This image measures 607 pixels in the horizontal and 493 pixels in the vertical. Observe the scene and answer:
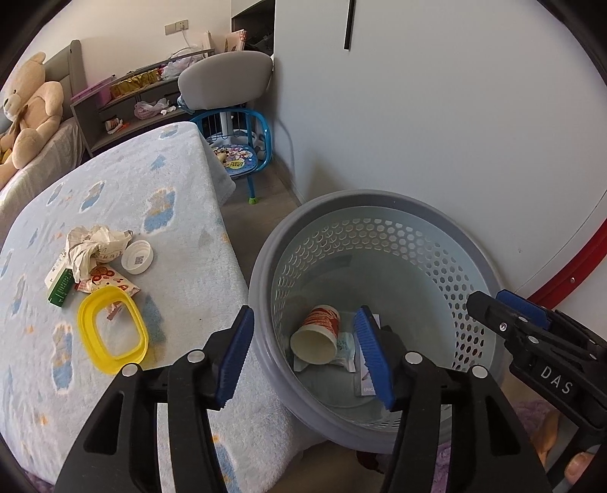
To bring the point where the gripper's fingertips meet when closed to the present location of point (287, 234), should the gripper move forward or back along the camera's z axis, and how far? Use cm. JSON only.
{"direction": "forward", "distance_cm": 7.9}

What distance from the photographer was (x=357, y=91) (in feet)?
1.26

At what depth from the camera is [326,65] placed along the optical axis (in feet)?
1.39

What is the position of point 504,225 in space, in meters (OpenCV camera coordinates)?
(0.262, -0.045, 0.221)

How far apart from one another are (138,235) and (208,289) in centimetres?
13.4

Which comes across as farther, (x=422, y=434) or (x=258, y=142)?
(x=258, y=142)

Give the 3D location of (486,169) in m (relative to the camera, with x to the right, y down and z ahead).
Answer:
(0.238, -0.117, 0.219)

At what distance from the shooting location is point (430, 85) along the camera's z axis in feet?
0.77

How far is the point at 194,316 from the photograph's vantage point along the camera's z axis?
0.18 metres

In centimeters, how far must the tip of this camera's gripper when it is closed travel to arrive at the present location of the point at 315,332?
21.6

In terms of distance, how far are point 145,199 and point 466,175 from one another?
1.503 feet

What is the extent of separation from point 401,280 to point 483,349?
17.2 cm

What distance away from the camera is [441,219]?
9.66 inches

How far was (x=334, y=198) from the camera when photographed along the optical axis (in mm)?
239

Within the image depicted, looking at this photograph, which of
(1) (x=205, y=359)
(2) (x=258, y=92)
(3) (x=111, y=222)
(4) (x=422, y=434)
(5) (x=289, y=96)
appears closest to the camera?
(4) (x=422, y=434)

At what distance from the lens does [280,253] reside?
20.5cm

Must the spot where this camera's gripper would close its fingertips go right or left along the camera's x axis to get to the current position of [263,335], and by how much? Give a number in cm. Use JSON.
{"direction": "left", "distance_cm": 2.8}

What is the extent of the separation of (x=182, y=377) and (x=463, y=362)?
0.899 ft

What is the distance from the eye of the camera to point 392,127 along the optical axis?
35.2 centimetres

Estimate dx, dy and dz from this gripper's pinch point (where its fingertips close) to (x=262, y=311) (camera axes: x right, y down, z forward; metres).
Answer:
(-0.029, 0.003, 0.030)

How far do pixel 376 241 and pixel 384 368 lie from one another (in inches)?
9.83

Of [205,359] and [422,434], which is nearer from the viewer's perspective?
[422,434]

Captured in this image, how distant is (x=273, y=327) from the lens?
0.16 m

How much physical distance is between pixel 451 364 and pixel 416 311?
0.12 meters

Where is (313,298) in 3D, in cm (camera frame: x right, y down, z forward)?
(1.3, 5.9, 34.9)

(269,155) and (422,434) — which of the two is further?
(269,155)

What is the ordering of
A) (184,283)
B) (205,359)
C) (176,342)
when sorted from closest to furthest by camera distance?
(205,359), (176,342), (184,283)
